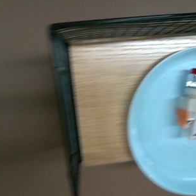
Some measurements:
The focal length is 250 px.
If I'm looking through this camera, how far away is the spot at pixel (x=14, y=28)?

441 millimeters

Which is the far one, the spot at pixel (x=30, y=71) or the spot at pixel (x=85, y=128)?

The spot at pixel (x=30, y=71)

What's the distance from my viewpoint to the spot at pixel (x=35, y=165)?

474 millimeters

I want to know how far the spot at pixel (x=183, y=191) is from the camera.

303 millimeters

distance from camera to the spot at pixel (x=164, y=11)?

446 millimeters

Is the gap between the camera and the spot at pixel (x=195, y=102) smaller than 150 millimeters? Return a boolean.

False

